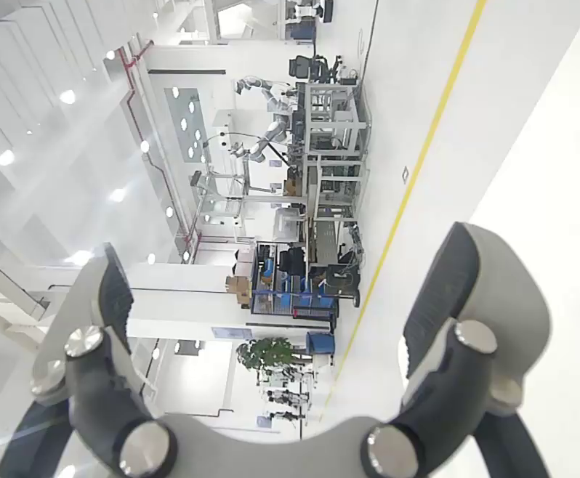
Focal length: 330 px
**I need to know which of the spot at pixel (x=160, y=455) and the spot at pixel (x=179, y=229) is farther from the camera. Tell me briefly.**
Farther: the spot at pixel (x=179, y=229)

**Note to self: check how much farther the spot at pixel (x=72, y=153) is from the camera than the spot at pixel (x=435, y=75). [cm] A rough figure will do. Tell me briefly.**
Around 262 centimeters, I think.

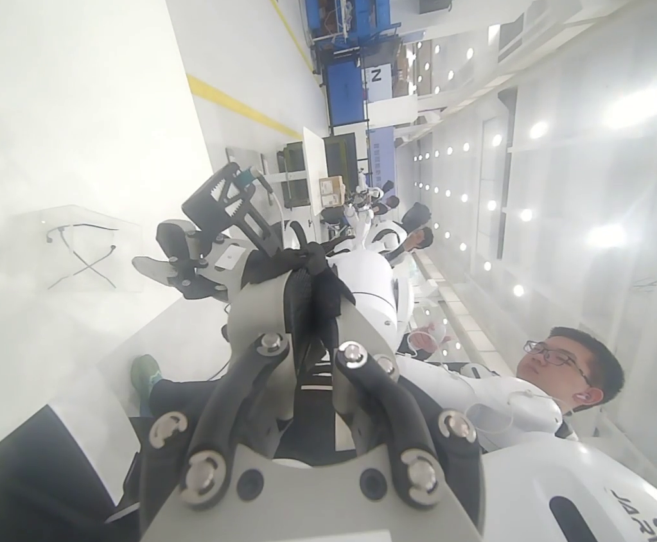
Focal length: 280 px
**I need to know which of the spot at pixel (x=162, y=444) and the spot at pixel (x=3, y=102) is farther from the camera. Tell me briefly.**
Farther: the spot at pixel (x=3, y=102)

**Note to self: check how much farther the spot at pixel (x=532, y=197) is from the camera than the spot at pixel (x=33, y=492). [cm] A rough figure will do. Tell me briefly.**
Around 459 centimeters, I think.

